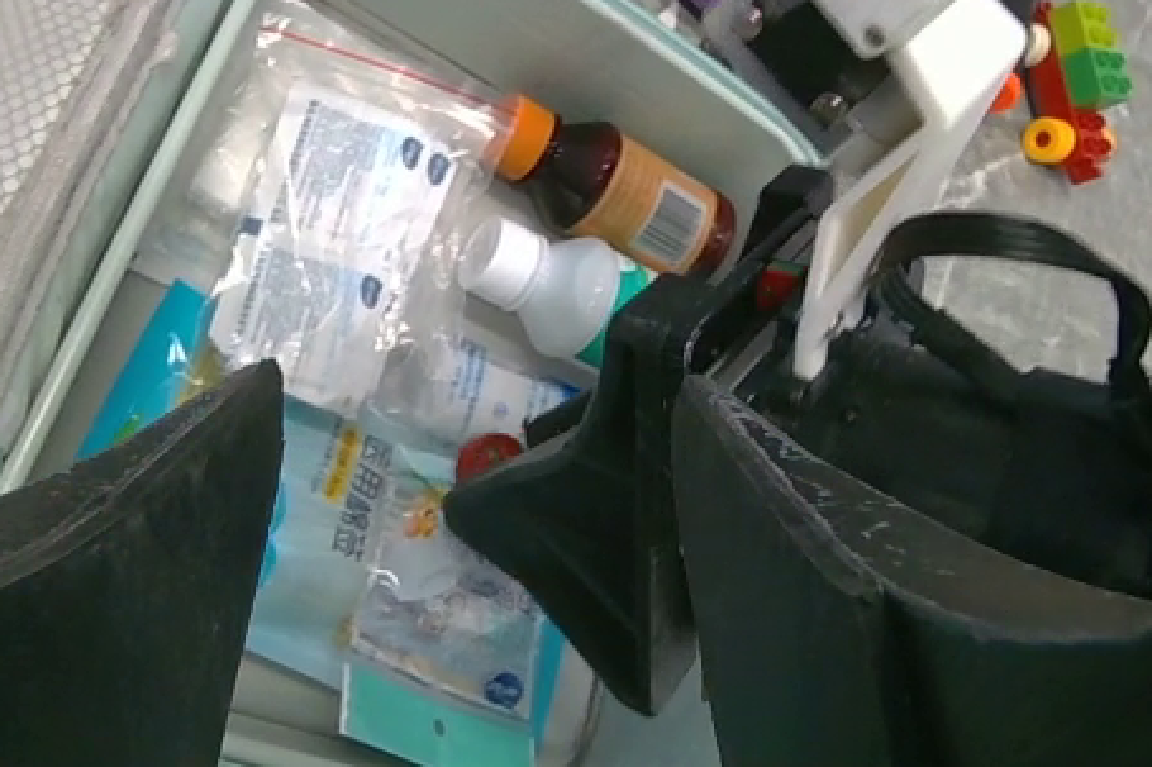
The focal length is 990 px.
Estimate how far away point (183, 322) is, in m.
0.297
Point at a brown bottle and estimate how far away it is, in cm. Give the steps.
Pixel: (596, 183)
Edge pixels: (592, 235), (632, 142)
Size in the image = sqrt((632 - 592)^2 + (235 - 142)^2) = 101 px
True size: about 3.7 cm
Distance from the camera = focal length * true size / size in the image = 990 * 3.7 / 101 = 36.3 cm
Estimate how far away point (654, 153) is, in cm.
39.4
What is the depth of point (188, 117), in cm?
25.0
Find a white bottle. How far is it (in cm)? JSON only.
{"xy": [565, 289], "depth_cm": 34.4}
